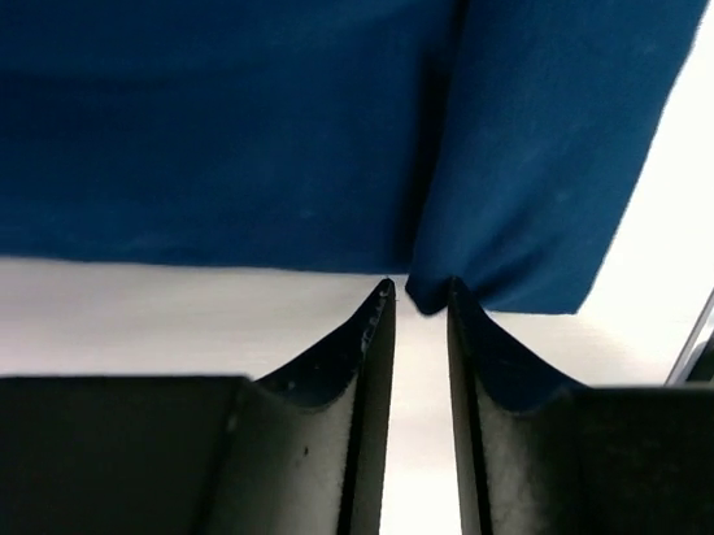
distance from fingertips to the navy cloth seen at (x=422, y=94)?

2.2 inches.

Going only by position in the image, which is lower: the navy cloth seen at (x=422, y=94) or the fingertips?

The fingertips.

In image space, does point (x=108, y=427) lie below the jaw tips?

Yes.

